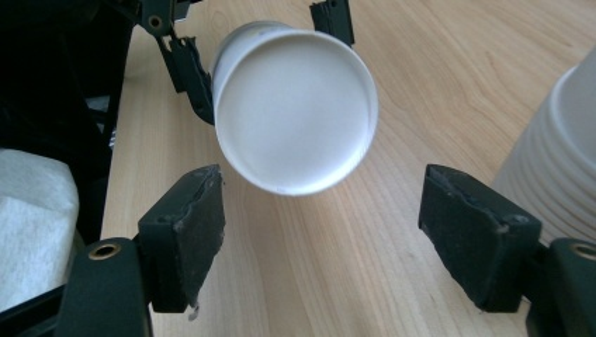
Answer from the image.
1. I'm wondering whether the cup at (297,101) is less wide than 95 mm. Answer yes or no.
yes
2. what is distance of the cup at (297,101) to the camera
~0.103 m
